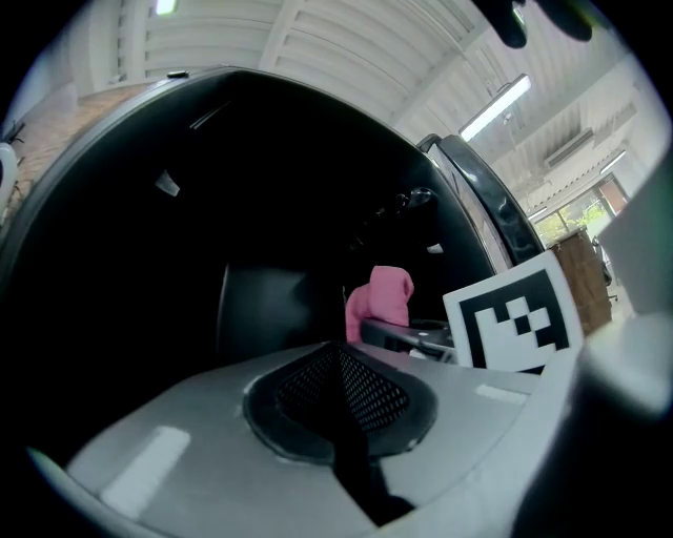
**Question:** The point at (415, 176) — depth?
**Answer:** 22.5 centimeters

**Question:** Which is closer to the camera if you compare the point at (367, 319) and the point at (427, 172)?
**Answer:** The point at (367, 319)

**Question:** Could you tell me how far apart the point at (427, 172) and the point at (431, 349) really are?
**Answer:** 25.9 centimeters

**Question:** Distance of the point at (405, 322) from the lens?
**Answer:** 15.5 centimeters

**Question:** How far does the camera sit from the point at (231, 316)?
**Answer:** 26.4 centimeters

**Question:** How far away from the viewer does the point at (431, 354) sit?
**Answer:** 10.3 centimeters

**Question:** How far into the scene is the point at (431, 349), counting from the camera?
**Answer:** 10.3 centimeters

